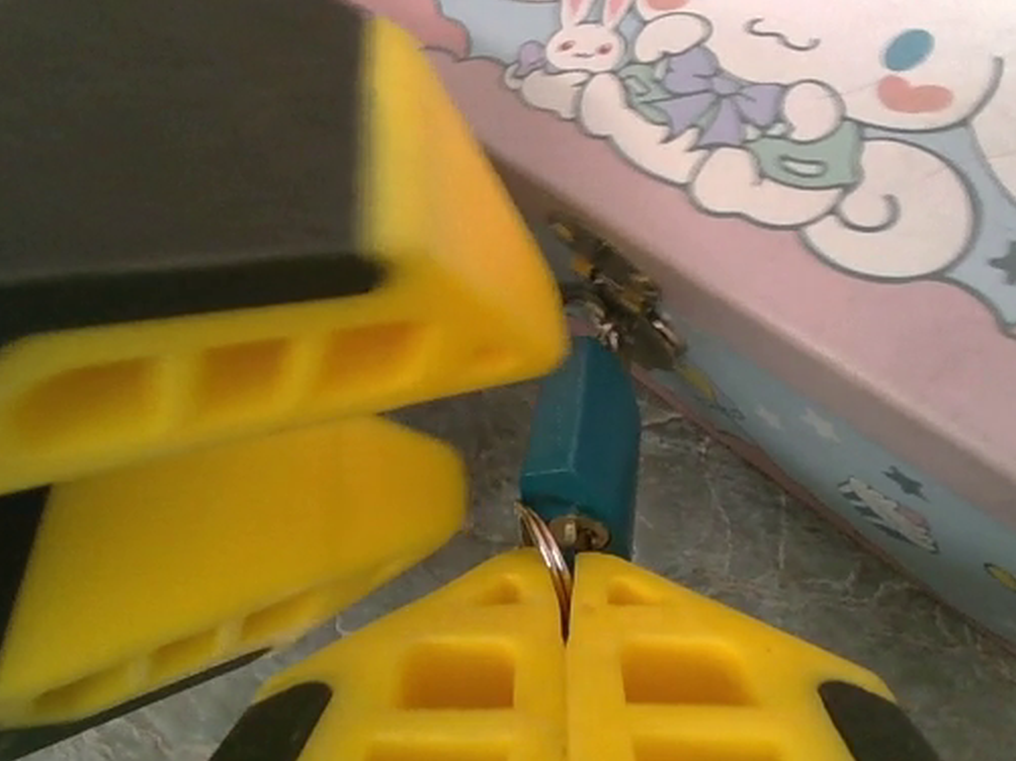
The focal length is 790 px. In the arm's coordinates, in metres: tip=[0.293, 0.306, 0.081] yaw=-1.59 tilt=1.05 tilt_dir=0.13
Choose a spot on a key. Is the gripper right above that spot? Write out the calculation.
Key: pixel (559, 533)
Where the gripper would land: (574, 594)
Gap right in the picture: about -0.001 m
Gap up in the picture: about 0.007 m
Picture right, in the arm's axes = (cos(yaw), sin(yaw)) = (cos(-1.59), sin(-1.59)) = (-0.019, -1.000)
Picture up, in the arm's axes = (-sin(yaw), cos(yaw)) = (1.000, -0.019)
Move = gap right * picture right + gap up * picture up = -0.001 * (-0.019, -1.000) + 0.007 * (1.000, -0.019) = (0.007, 0.001) m
Target = tip + move = (0.293, 0.306) + (0.007, 0.001) = (0.300, 0.307) m
Distance to move = sqrt(0.007^2 + 0.001^2) = 0.007 m
Lined up (within 0.02 m)? 0.007 < 0.02, so yes
